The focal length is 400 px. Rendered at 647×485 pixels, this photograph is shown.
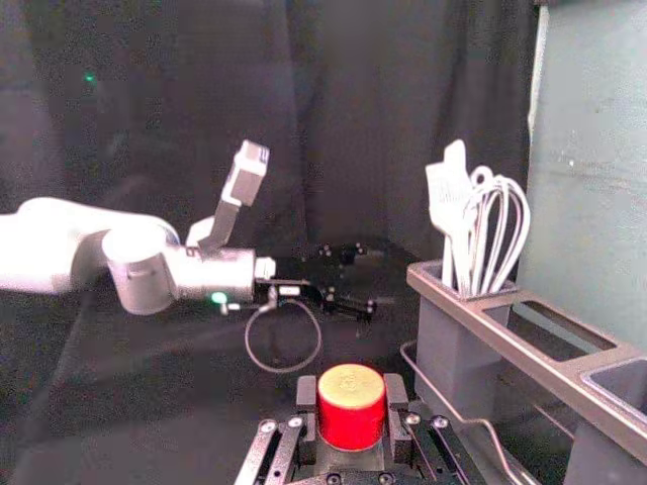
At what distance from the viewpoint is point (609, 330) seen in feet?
2.499

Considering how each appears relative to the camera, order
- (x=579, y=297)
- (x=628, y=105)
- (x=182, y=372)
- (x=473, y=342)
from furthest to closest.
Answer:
(x=579, y=297) > (x=628, y=105) > (x=182, y=372) > (x=473, y=342)

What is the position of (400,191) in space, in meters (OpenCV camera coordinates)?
(0.177, -0.118, 0.905)

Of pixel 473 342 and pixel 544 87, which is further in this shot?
pixel 544 87

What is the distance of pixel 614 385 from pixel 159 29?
79.4cm

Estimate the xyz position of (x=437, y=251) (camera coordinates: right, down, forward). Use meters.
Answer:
(0.277, 0.019, 0.965)

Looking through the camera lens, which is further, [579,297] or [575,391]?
[579,297]

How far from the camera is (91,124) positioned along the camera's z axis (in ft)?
2.363

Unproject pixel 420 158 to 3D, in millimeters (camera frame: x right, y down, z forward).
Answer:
(215, -189, 882)

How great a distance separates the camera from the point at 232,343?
51.4cm

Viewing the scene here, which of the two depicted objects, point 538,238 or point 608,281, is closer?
point 608,281

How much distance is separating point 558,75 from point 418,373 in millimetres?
741

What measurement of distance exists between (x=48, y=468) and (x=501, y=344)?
0.384 m

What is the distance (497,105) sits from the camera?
0.837m

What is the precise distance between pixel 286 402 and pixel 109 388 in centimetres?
20.0

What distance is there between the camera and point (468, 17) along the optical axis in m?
0.790

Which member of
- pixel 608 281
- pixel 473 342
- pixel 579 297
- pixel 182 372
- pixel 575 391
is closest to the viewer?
pixel 575 391

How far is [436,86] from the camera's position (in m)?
0.826

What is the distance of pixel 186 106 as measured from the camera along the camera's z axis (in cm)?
74.3

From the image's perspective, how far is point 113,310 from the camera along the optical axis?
611 mm

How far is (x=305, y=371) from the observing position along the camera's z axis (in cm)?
45.5

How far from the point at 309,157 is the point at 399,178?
8.33 inches

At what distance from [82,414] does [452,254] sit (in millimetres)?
393
